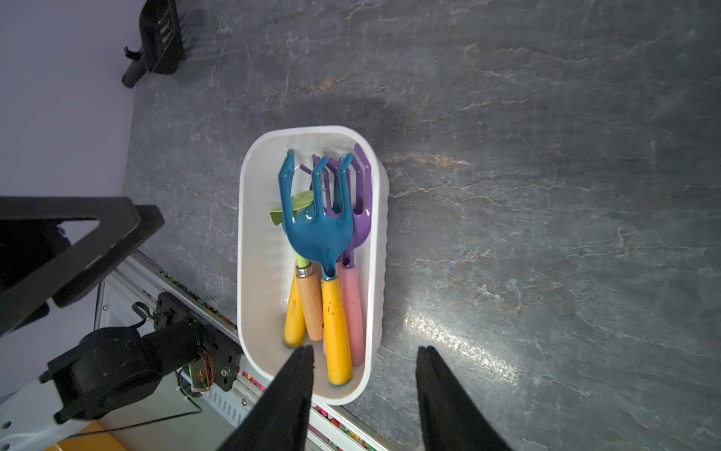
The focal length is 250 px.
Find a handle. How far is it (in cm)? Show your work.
Pixel: (336, 331)
Edge pixels: (330, 280), (341, 384)
Apparent span = √((341 - 330)² + (384 - 280)²) = 105 px
Physical span ≈ 9.8 cm
Depth = focal length · physical span / apparent span = 250 · 9.8 / 105 = 23.3 cm
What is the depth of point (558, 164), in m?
0.218
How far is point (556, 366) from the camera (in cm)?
22.3
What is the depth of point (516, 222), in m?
0.232
